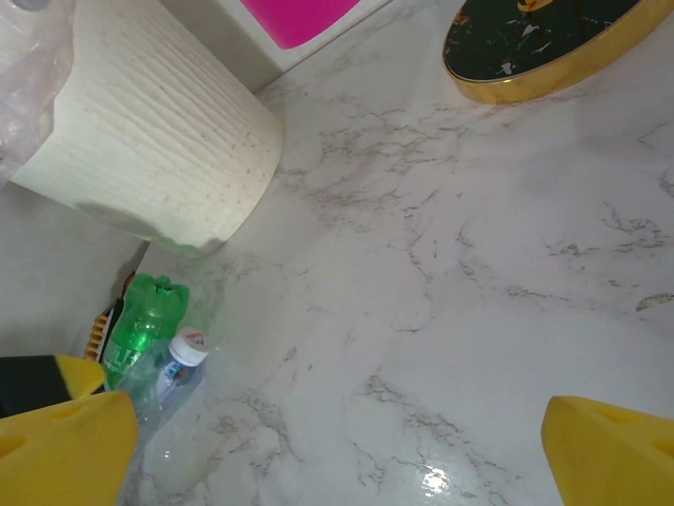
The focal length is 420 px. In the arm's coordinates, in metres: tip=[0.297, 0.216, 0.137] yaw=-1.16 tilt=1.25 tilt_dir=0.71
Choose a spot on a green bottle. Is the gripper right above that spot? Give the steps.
Green bottle: pixel (155, 303)
Spot straight below the gripper: (547, 498)
Gap right in the image: about -0.302 m
Gap up in the image: about 0.198 m
Image right, in the arm's axes = (cos(yaw), sin(yaw)) = (cos(-1.16), sin(-1.16)) = (0.399, -0.917)
Image up, in the arm's axes = (-sin(yaw), cos(yaw)) = (0.917, 0.399)
Move = gap right * image right + gap up * image up = -0.302 * (0.399, -0.917) + 0.198 * (0.917, 0.399) = (0.061, 0.356) m
Target = tip + move = (0.297, 0.216) + (0.061, 0.356) = (0.358, 0.572) m
Length of the move = sqrt(0.061^2 + 0.356^2) = 0.361 m
Lined up (within 0.02 m)? 0.361 >= 0.02, so no
